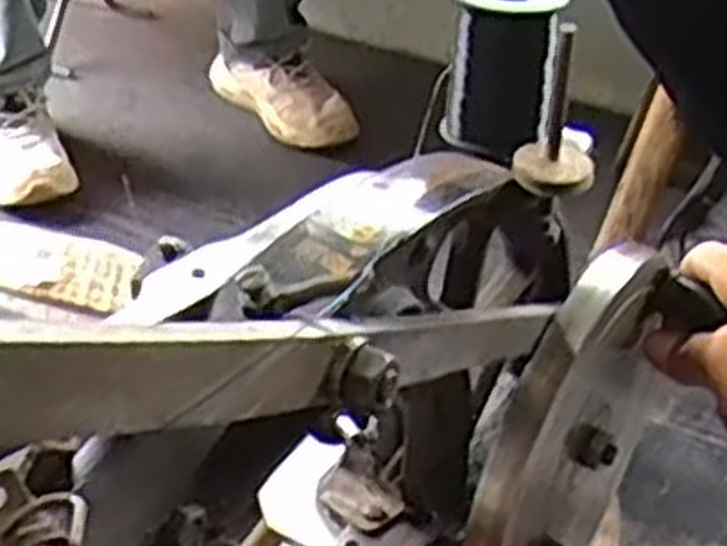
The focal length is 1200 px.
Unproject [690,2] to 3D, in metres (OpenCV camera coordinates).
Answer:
(0.243, -0.201, 0.874)

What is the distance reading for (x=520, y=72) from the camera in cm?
39.8

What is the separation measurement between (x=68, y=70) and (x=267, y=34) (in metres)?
0.293

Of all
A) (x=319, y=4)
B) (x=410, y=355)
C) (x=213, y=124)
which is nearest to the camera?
(x=410, y=355)

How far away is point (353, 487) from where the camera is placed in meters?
0.476

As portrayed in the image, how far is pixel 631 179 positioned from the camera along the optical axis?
3.761 feet

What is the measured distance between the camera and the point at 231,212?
1.395 m

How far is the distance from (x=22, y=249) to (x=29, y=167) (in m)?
0.118

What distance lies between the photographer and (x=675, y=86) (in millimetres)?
991

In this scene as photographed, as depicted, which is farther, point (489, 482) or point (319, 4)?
point (319, 4)

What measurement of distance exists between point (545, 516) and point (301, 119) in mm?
956

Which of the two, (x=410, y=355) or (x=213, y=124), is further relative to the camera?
(x=213, y=124)

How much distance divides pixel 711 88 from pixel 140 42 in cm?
85.8

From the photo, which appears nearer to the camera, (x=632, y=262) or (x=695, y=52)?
(x=632, y=262)

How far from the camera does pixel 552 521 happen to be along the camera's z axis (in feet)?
1.652

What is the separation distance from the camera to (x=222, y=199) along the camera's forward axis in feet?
4.589

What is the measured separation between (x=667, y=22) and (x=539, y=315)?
529 millimetres

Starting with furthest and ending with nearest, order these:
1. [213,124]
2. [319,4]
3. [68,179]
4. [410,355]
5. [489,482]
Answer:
[319,4], [213,124], [68,179], [489,482], [410,355]

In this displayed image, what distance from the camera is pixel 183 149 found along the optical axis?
1423mm

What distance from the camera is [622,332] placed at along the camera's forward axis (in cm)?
51.0

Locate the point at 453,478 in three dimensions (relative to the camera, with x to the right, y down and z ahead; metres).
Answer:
(0.035, 0.080, 0.470)

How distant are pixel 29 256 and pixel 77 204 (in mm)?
134

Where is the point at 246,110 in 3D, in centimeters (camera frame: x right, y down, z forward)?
(-14.6, -20.4, 149.9)
